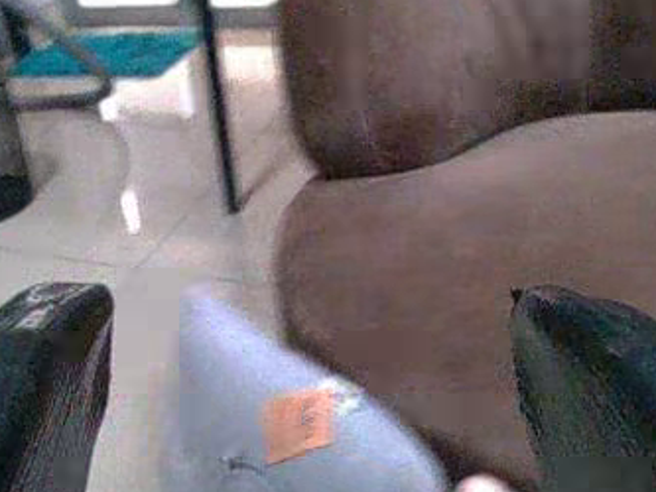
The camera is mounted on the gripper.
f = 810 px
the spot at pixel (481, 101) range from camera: 79 centimetres.
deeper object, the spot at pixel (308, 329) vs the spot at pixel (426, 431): The spot at pixel (308, 329).
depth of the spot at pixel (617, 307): 9 centimetres.
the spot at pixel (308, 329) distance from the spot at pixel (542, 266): 18 centimetres.
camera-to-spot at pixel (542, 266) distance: 57 centimetres.
